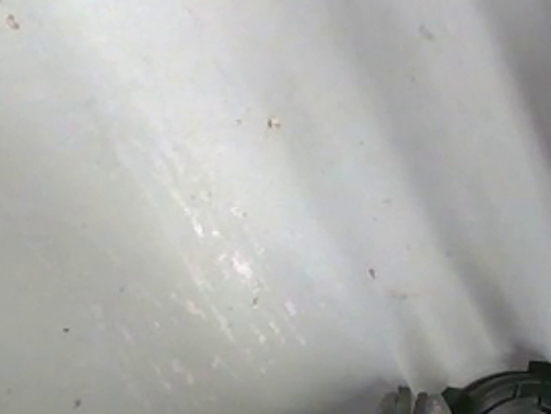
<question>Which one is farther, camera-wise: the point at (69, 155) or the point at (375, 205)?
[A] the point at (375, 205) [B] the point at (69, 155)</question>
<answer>[A] the point at (375, 205)</answer>
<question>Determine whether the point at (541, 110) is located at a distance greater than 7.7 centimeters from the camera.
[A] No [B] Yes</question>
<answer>[B] Yes</answer>
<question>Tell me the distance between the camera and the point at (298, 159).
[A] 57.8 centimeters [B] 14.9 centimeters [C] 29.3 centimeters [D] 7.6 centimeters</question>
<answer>[B] 14.9 centimeters</answer>
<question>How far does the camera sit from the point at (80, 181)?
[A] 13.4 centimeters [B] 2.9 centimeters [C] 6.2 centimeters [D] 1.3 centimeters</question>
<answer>[A] 13.4 centimeters</answer>
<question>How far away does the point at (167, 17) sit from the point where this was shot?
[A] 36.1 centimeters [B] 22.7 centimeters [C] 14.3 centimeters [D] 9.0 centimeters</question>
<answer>[C] 14.3 centimeters</answer>
